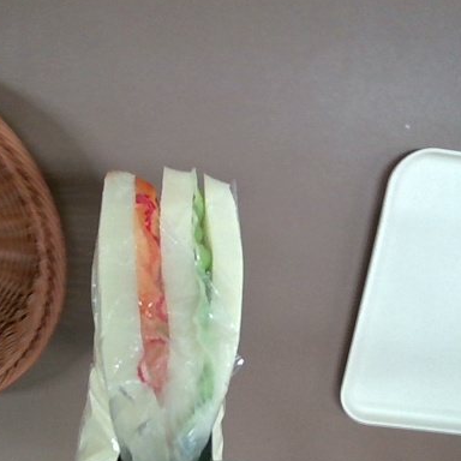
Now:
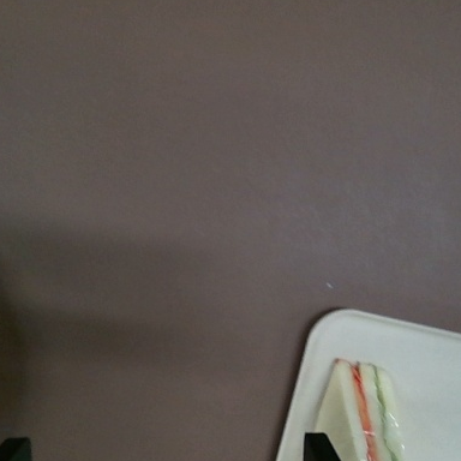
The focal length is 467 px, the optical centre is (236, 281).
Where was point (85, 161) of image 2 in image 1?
[153, 17]
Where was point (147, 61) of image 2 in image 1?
out of view
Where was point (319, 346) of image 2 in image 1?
[401, 189]
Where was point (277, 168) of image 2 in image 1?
[350, 2]
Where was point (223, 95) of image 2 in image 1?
out of view
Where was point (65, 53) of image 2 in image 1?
out of view
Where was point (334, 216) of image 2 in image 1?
[411, 49]
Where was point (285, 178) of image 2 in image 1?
[358, 12]
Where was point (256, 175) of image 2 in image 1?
[327, 13]
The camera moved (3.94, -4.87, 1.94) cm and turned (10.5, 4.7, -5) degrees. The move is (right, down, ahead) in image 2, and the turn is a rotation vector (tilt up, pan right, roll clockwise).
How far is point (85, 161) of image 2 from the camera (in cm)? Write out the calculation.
Same point in image 1: (153, 17)
Lens distortion: small
Without the rotation = (153, 17) rotated by (-10.5, -4.7, 5) degrees = (140, 110)
Shift in x = 140 - 85 = 55 px
Pixels from centre = 140 - 236 = -96 px
Depth = (focal length · move right - pixels from centre · move ahead) / shift = (467 · 3.94 - (-96) · 1.94) / 55 = (1839.98 - (-186.24)) / 55 = 2026.22 / 55 = 36.8 cm
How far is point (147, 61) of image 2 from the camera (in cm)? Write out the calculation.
Same point in image 1: out of view, so can't triangulate
Depth ≈ 36.5 cm
